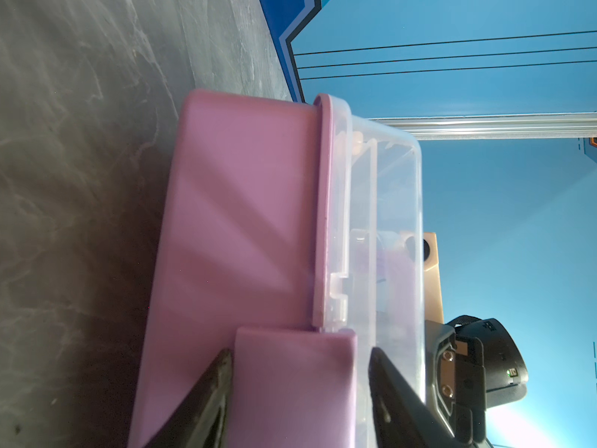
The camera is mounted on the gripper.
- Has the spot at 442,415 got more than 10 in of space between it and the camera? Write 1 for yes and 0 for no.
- 0
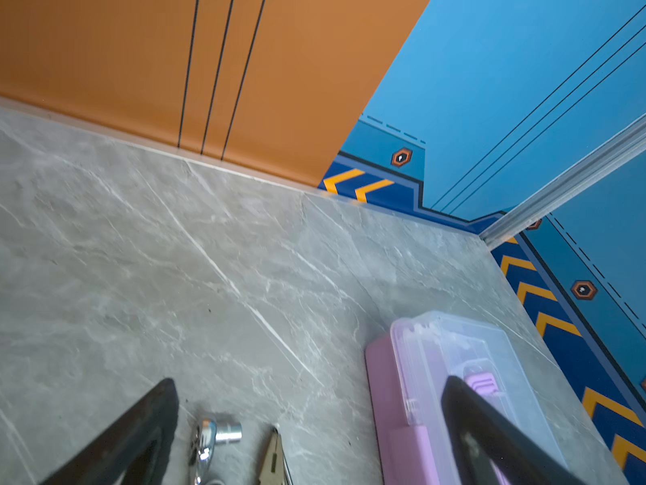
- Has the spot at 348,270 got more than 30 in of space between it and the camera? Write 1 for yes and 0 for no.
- 0
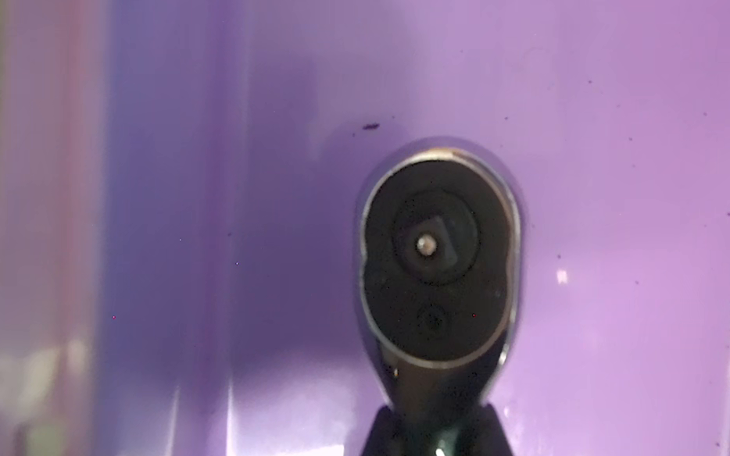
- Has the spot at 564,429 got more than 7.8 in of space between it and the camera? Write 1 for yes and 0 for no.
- 0
